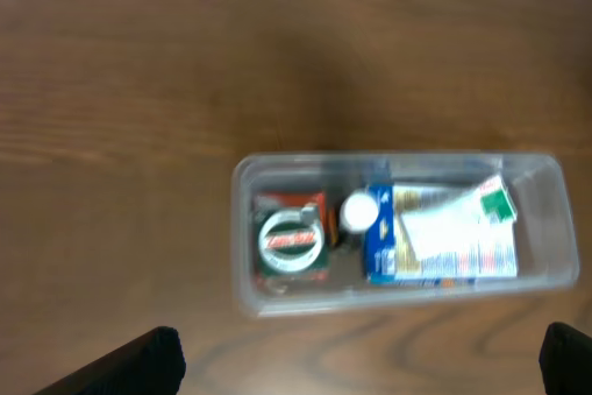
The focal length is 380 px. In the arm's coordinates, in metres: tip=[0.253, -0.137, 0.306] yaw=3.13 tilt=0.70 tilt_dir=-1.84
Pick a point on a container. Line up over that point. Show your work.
Container: at (548, 175)
Going straight down, the gripper lands at: (287, 306)
Gap right in the image: about 0.256 m
Gap up in the image: about 0.134 m
Image right, in the arm's axes = (cos(yaw), sin(yaw)) = (cos(3.13), sin(3.13)) = (-1.000, 0.012)
Image up, in the arm's axes = (-sin(yaw), cos(yaw)) = (-0.012, -1.000)
Move = gap right * image right + gap up * image up = 0.256 * (-1.000, 0.012) + 0.134 * (-0.012, -1.000) = (-0.258, -0.131) m
Goal = tip + move = (0.253, -0.137) + (-0.258, -0.131) = (-0.005, -0.268) m
Distance to move = sqrt((-0.258)^2 + (-0.131)^2) = 0.289 m
Already lined up (within 0.02 m)? 0.289 >= 0.02, so no
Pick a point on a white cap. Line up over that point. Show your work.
White cap: at (359, 212)
Going straight down, the gripper lands at: (287, 306)
Gap right in the image: about 0.052 m
Gap up in the image: about 0.082 m
Image right, in the arm's axes = (cos(yaw), sin(yaw)) = (cos(3.13), sin(3.13)) = (-1.000, 0.012)
Image up, in the arm's axes = (-sin(yaw), cos(yaw)) = (-0.012, -1.000)
Move = gap right * image right + gap up * image up = 0.052 * (-1.000, 0.012) + 0.082 * (-0.012, -1.000) = (-0.053, -0.081) m
Goal = tip + move = (0.253, -0.137) + (-0.053, -0.081) = (0.200, -0.218) m
Distance to move = sqrt((-0.053)^2 + (-0.081)^2) = 0.097 m
Already lined up (within 0.02 m)? 0.097 >= 0.02, so no
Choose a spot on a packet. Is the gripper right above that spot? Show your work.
Packet: at (449, 238)
Going straight down, the gripper lands at: (287, 306)
Gap right in the image: about 0.156 m
Gap up in the image: about 0.070 m
Image right, in the arm's axes = (cos(yaw), sin(yaw)) = (cos(3.13), sin(3.13)) = (-1.000, 0.012)
Image up, in the arm's axes = (-sin(yaw), cos(yaw)) = (-0.012, -1.000)
Move = gap right * image right + gap up * image up = 0.156 * (-1.000, 0.012) + 0.070 * (-0.012, -1.000) = (-0.157, -0.068) m
Goal = tip + move = (0.253, -0.137) + (-0.157, -0.068) = (0.096, -0.205) m
Distance to move = sqrt((-0.157)^2 + (-0.068)^2) = 0.171 m
Lined up (within 0.02 m)? 0.171 >= 0.02, so no
